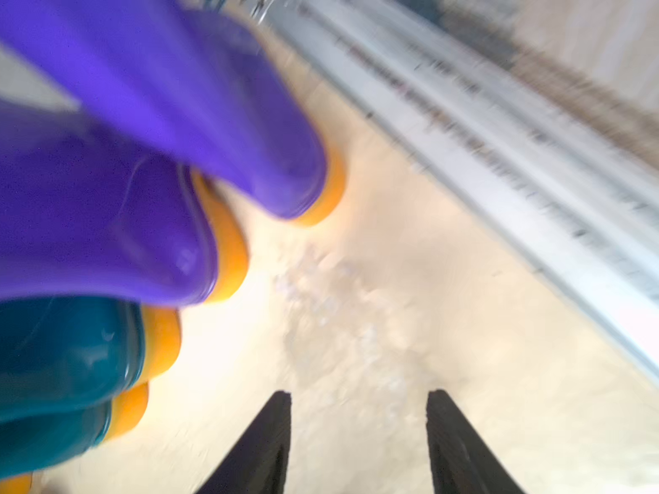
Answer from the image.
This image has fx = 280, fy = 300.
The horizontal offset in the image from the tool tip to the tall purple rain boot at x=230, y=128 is 54 millimetres left.
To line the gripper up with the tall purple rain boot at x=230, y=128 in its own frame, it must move 77 millimetres up.
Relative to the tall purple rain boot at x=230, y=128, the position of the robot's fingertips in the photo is lower.
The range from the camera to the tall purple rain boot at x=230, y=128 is 116 millimetres.
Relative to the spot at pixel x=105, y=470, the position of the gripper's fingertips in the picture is higher.
